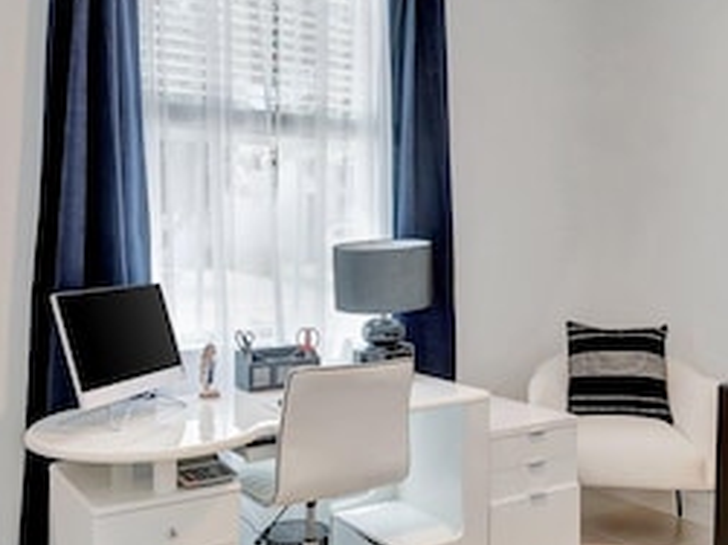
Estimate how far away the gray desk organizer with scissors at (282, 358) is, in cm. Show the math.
Edges: (234, 360), (320, 360)
True size across the view ≈ 30.4 cm
Size in pixels = 320 − 234 = 86 px
Focal length ≈ 840 px
Distance from the camera = focal length × true size ÷ size in pixels = 840 × 30.4 ÷ 86 = 296.9 cm
